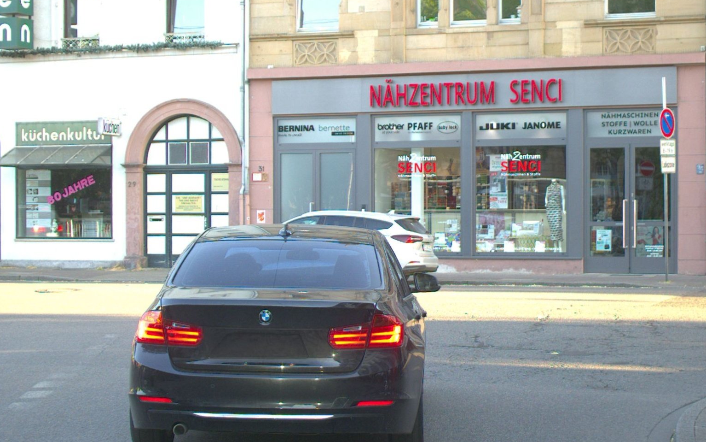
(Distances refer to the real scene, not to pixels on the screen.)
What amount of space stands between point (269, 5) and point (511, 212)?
7.34 meters

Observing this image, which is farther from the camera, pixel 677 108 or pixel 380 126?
pixel 380 126

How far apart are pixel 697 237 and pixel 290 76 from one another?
390 inches

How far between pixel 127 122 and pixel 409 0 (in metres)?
7.46

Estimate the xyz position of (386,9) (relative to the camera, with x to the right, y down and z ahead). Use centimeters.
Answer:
(76, -472, 3547)

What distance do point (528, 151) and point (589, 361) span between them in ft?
74.2

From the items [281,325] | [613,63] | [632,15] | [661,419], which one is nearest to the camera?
[281,325]

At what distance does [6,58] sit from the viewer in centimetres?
3913

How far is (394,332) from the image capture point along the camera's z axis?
892 centimetres

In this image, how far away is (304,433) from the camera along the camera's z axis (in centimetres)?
859

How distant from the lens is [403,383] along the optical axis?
8.77m

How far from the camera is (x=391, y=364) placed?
878cm

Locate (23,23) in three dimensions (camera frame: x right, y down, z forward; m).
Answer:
(-7.85, -4.68, 37.75)

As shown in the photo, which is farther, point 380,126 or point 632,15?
point 632,15

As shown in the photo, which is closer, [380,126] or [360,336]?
[360,336]

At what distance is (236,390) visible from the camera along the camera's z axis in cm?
870

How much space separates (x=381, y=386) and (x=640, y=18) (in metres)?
26.0

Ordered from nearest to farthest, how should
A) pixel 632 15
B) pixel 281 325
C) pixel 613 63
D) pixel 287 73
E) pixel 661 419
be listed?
pixel 281 325, pixel 661 419, pixel 613 63, pixel 287 73, pixel 632 15

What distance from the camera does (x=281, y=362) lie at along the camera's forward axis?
873 centimetres

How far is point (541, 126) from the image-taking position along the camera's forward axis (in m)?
34.3

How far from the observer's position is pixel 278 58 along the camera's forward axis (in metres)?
36.5

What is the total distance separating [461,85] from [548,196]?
4.22 meters

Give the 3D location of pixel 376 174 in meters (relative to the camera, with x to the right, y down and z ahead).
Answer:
(0.53, -1.04, 35.63)
